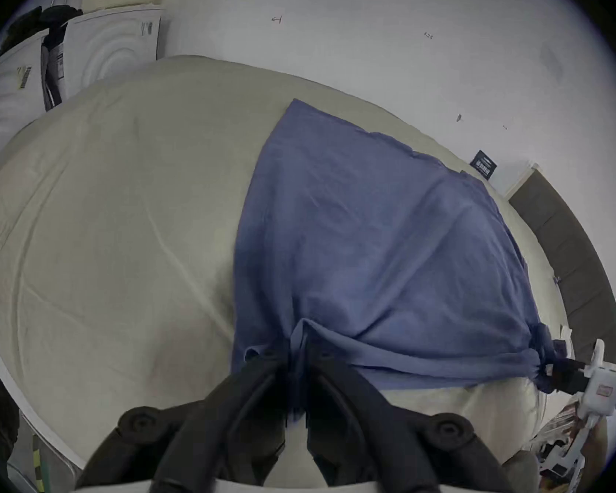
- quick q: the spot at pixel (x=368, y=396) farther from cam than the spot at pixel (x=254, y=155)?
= No.
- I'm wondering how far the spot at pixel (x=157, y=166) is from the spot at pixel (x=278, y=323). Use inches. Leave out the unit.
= 7.8
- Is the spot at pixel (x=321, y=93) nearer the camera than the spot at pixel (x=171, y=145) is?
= No.
